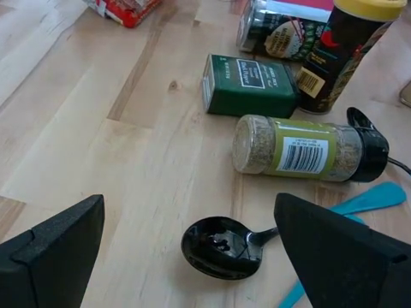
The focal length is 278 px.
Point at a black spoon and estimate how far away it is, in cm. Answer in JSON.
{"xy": [225, 248], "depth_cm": 16.0}
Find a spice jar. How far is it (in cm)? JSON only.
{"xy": [300, 147], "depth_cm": 19.5}
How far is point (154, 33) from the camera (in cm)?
34.8
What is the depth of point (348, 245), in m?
0.07
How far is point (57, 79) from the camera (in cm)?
27.4
